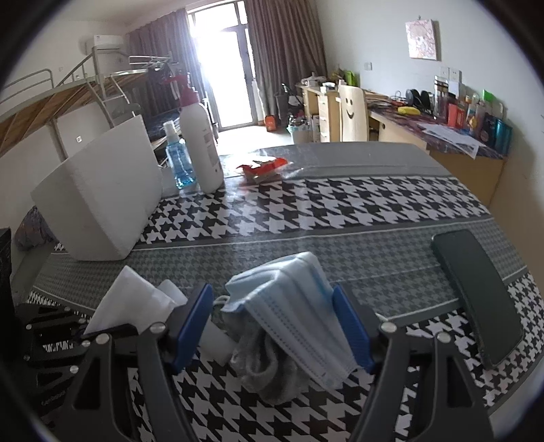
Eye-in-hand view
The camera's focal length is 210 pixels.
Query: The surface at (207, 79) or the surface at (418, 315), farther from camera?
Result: The surface at (207, 79) lies farther out.
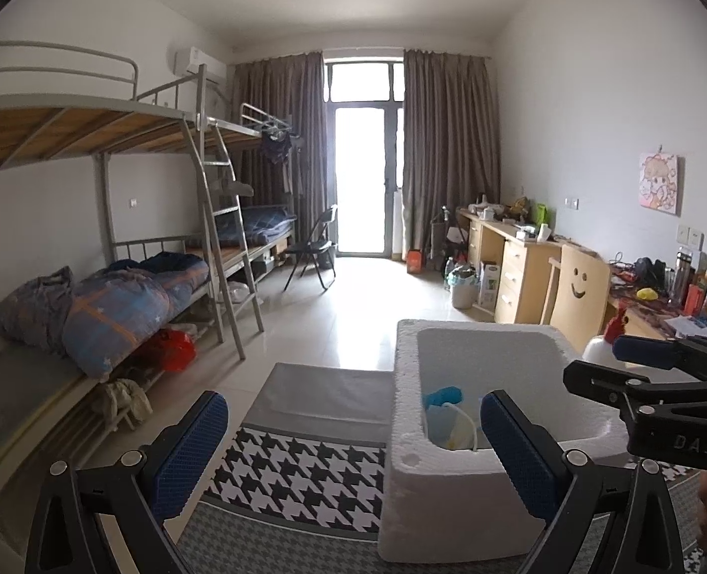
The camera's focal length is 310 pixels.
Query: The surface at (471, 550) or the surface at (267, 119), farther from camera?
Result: The surface at (267, 119) lies farther out.
